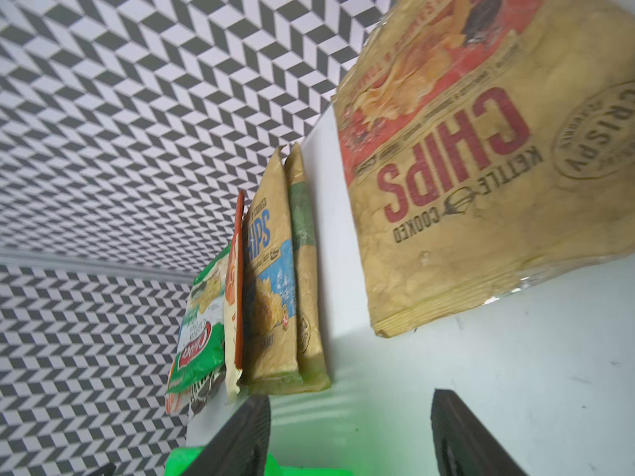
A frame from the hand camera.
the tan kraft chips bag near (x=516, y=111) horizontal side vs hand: right
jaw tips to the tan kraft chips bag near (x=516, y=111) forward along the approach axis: 12.2 centimetres
